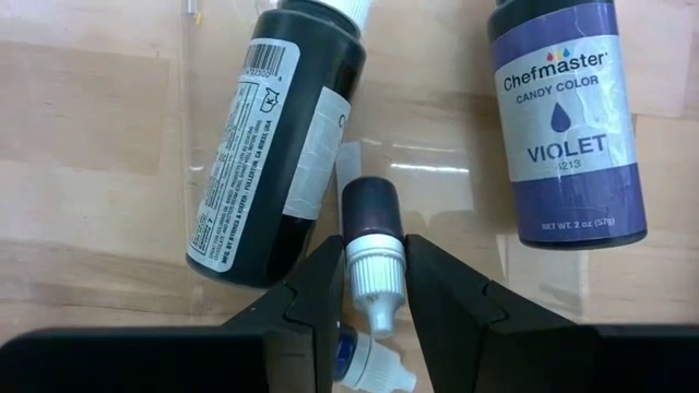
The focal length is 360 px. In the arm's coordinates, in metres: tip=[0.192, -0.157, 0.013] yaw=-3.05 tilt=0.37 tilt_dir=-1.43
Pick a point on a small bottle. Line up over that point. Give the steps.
Small bottle: pixel (371, 246)
Spot straight below the gripper: (381, 255)
Gap right in the picture ≈ -0.003 m
Gap up in the picture ≈ 0.004 m
Picture right, in the arm's axes = (cos(yaw), sin(yaw)) = (cos(-3.05), sin(-3.05)) = (-0.996, -0.091)
Picture up, in the arm's axes = (-sin(yaw), cos(yaw)) = (0.091, -0.996)
Move = gap right × picture right + gap up × picture up = -0.003 × (-0.996, -0.091) + 0.004 × (0.091, -0.996) = (0.003, -0.004) m
Target = tip + move = (0.192, -0.157) + (0.003, -0.004) = (0.195, -0.161) m
Length of the move = √(0.003² + (-0.004)²) = 0.005 m
Already lined up (within 0.02 m)? 0.005 < 0.02, so yes
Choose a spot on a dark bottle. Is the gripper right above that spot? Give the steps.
Dark bottle: pixel (279, 143)
Spot straight below the gripper: (381, 255)
Gap right in the picture ≈ -0.026 m
Gap up in the picture ≈ 0.032 m
Picture right, in the arm's axes = (cos(yaw), sin(yaw)) = (cos(-3.05), sin(-3.05)) = (-0.996, -0.091)
Picture up, in the arm's axes = (-sin(yaw), cos(yaw)) = (0.091, -0.996)
Move = gap right × picture right + gap up × picture up = -0.026 × (-0.996, -0.091) + 0.032 × (0.091, -0.996) = (0.029, -0.030) m
Target = tip + move = (0.192, -0.157) + (0.029, -0.030) = (0.221, -0.187) m
Length of the move = √(0.029² + (-0.030)²) = 0.042 m
Lined up (within 0.02 m)? 0.042 ≥ 0.02, so no
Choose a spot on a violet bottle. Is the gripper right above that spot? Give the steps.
Violet bottle: pixel (565, 121)
Spot straight below the gripper: (381, 255)
Gap right in the picture ≈ 0.054 m
Gap up in the picture ≈ 0.039 m
Picture right, in the arm's axes = (cos(yaw), sin(yaw)) = (cos(-3.05), sin(-3.05)) = (-0.996, -0.091)
Picture up, in the arm's axes = (-sin(yaw), cos(yaw)) = (0.091, -0.996)
Move = gap right × picture right + gap up × picture up = 0.054 × (-0.996, -0.091) + 0.039 × (0.091, -0.996) = (-0.050, -0.044) m
Target = tip + move = (0.192, -0.157) + (-0.050, -0.044) = (0.142, -0.201) m
Length of the move = √((-0.050)² + (-0.044)²) = 0.067 m
Lined up (within 0.02 m)? 0.067 ≥ 0.02, so no
